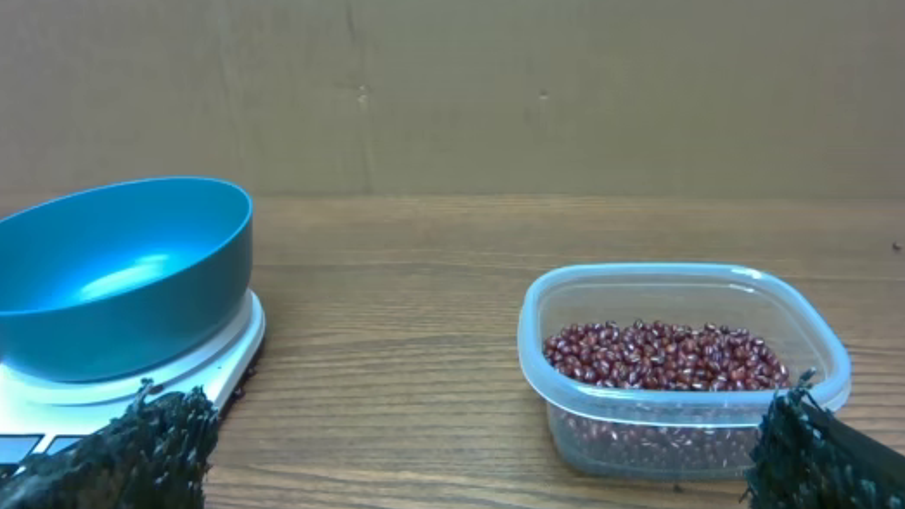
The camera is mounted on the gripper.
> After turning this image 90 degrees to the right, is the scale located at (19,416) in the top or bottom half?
top
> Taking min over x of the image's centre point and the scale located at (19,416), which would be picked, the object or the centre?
the object
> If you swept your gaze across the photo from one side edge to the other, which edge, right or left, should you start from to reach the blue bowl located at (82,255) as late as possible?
right
